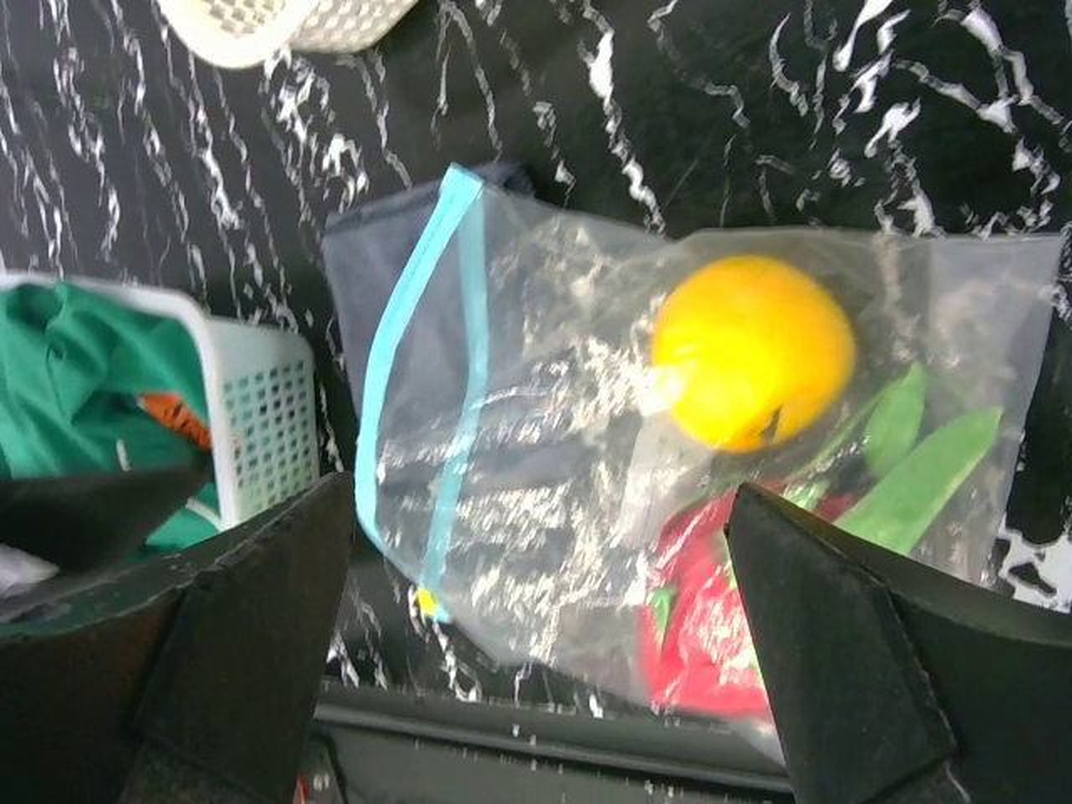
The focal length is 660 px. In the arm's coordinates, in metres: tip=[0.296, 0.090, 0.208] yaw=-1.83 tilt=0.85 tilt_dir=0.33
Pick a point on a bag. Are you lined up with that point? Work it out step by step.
Bag: at (846, 369)
Spot straight below the gripper: (712, 403)
Gap right in the image: about 0.043 m
Gap up in the image: about 0.013 m
Image right, in the arm's axes = (cos(yaw), sin(yaw)) = (cos(-1.83), sin(-1.83)) = (-0.256, -0.967)
Image up, in the arm's axes = (-sin(yaw), cos(yaw)) = (0.967, -0.256)
Move = gap right * image right + gap up * image up = 0.043 * (-0.256, -0.967) + 0.013 * (0.967, -0.256) = (0.002, -0.045) m
Goal = tip + move = (0.296, 0.090) + (0.002, -0.045) = (0.298, 0.045) m
Length of the move = sqrt(0.002^2 + (-0.045)^2) = 0.045 m
Lined up (within 0.02 m)? 0.045 >= 0.02, so no
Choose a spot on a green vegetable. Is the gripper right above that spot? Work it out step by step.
Green vegetable: at (898, 510)
Spot straight below the gripper: (712, 403)
Gap right in the image: about 0.068 m
Gap up in the image: about -0.029 m
Image right, in the arm's axes = (cos(yaw), sin(yaw)) = (cos(-1.83), sin(-1.83)) = (-0.256, -0.967)
Image up, in the arm's axes = (-sin(yaw), cos(yaw)) = (0.967, -0.256)
Move = gap right * image right + gap up * image up = 0.068 * (-0.256, -0.967) + (-0.029) * (0.967, -0.256) = (-0.045, -0.058) m
Goal = tip + move = (0.296, 0.090) + (-0.045, -0.058) = (0.251, 0.032) m
Length of the move = sqrt((-0.045)^2 + (-0.058)^2) = 0.073 m
Lined up (within 0.02 m)? 0.073 >= 0.02, so no
